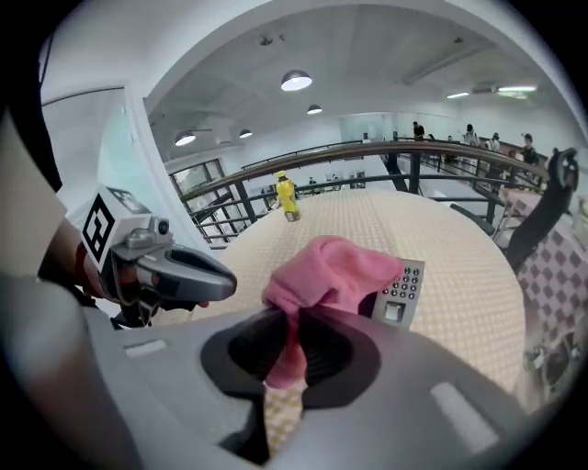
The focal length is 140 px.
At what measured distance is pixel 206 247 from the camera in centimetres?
156.8

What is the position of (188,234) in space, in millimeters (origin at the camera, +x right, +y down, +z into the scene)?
(-1214, 4, 1364)

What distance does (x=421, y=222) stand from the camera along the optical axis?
0.390 metres

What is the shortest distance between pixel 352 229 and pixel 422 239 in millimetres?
228

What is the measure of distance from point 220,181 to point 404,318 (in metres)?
1.436

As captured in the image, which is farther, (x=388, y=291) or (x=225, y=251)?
(x=225, y=251)

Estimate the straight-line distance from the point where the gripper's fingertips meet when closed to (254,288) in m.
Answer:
0.303

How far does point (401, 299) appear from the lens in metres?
0.169

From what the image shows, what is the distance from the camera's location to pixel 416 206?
479mm

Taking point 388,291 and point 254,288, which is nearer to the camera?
point 388,291

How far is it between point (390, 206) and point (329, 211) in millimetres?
270

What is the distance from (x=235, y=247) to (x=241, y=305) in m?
0.301

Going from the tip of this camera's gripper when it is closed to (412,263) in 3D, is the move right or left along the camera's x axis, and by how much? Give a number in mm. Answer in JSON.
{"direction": "right", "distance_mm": 182}

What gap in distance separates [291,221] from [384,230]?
38.1cm

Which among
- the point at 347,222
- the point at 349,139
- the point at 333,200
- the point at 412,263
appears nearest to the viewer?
the point at 412,263

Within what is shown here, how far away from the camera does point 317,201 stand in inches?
29.51

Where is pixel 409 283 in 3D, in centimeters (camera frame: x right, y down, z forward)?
(17.0, 7.3, 16.6)

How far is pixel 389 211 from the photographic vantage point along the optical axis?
494 millimetres

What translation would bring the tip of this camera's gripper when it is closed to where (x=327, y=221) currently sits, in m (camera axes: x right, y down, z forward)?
(0.138, -0.103, 0.443)

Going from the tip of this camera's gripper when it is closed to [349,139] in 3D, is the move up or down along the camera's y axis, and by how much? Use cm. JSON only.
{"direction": "up", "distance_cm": 459.2}

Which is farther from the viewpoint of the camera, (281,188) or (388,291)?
(281,188)

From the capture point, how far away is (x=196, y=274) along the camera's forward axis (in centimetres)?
11.8

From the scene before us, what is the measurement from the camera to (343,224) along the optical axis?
50.6 cm

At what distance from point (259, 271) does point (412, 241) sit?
475 mm

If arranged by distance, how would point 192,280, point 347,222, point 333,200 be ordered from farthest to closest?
point 333,200
point 347,222
point 192,280

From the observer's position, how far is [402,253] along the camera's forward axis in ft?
1.041

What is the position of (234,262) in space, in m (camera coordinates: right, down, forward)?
(-0.226, 0.105, 0.493)
